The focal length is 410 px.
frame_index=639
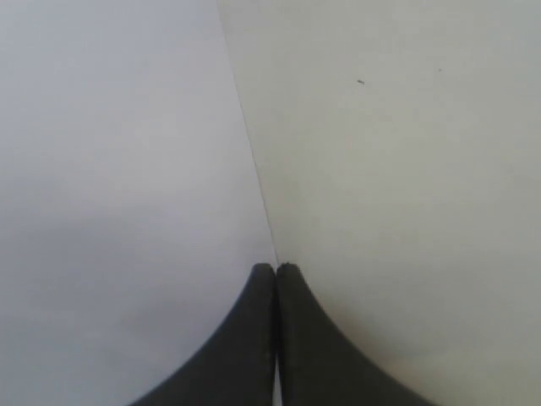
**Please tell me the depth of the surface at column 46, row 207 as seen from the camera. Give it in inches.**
5.3

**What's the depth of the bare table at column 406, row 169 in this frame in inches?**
5.3

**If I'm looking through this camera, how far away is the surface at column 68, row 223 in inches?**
5.3

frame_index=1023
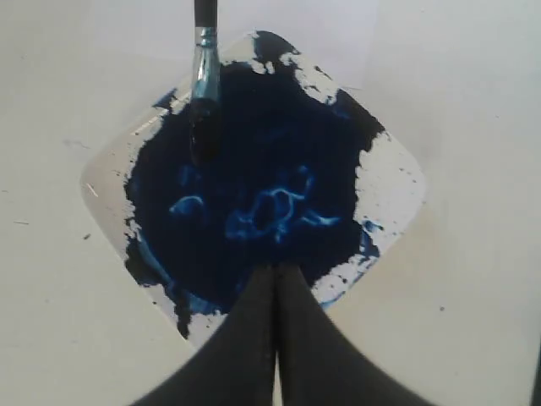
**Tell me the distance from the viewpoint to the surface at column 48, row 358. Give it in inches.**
13.8

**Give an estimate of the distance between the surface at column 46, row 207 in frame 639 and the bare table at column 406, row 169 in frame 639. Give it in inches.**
4.6

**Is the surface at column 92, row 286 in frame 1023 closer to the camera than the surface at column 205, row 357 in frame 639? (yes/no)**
no

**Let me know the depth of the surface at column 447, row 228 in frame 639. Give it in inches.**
5.1

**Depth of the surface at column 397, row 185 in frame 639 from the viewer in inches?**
5.3

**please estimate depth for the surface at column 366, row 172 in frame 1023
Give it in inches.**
14.2

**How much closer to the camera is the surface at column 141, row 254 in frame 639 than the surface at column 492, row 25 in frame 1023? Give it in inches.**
10.4

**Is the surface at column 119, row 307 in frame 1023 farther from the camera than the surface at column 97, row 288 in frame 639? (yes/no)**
yes

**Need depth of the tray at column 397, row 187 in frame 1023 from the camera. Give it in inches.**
13.7

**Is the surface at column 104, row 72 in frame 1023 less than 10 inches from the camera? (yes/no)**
no

